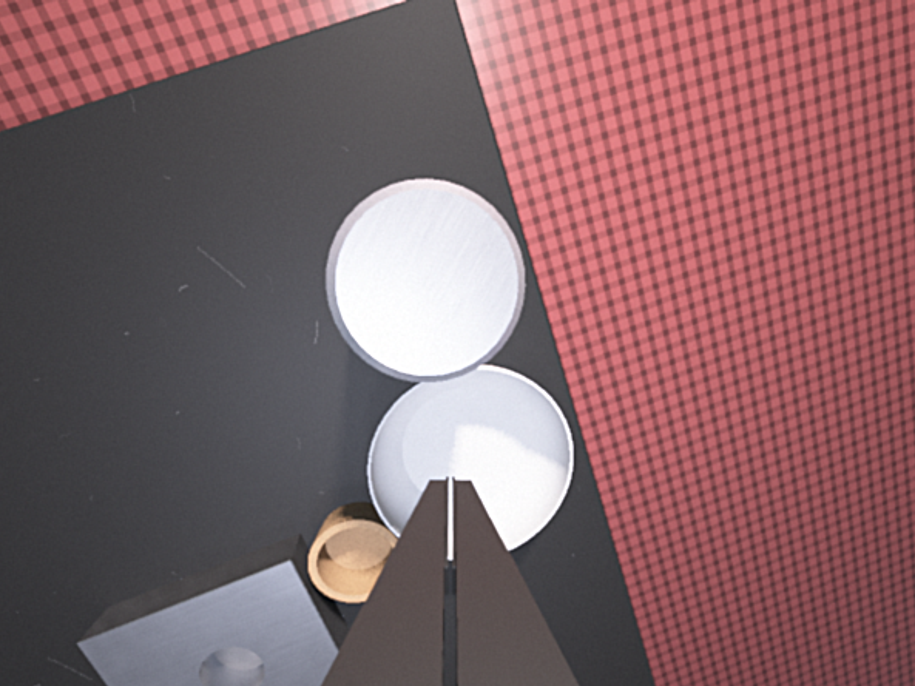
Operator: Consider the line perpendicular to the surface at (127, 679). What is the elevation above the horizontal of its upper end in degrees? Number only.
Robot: 90
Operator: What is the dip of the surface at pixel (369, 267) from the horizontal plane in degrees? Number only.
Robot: 0
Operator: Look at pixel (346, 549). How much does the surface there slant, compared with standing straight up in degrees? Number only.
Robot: 90
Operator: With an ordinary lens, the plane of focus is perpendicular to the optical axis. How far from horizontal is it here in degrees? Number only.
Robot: 12
